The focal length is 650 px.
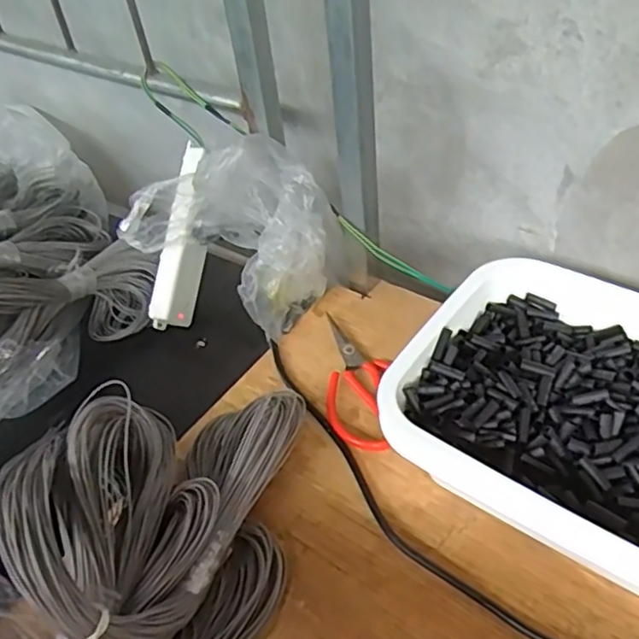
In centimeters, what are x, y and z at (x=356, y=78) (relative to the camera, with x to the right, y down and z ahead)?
(2.9, -18.9, 50.6)

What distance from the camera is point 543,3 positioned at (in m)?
0.478

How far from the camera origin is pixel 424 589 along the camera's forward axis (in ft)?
1.449

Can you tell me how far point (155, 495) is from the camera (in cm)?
45.5

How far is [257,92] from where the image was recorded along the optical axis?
23.48 inches

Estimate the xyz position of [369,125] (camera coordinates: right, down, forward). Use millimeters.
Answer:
(42, -163, 541)

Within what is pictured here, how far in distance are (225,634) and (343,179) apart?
0.376m

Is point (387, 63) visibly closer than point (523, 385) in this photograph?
No

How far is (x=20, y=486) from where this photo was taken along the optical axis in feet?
1.336

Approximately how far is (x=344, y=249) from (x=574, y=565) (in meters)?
0.367

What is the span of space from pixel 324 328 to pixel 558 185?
9.60 inches

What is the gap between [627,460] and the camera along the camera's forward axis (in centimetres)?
44.3

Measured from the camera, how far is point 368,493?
1.635 ft

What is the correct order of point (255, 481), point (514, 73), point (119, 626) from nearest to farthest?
point (119, 626) < point (255, 481) < point (514, 73)

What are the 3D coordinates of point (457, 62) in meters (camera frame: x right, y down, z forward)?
(0.115, -0.214, 0.538)

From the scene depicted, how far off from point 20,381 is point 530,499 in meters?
0.498

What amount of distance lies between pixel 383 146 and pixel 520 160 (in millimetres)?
142

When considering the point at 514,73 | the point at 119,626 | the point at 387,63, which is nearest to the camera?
the point at 119,626

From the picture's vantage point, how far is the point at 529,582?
1.429 feet

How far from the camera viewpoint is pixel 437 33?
0.533 meters

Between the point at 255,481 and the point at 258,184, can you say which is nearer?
the point at 255,481

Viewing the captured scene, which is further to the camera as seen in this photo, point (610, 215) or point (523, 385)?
point (610, 215)

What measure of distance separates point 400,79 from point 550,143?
146 mm
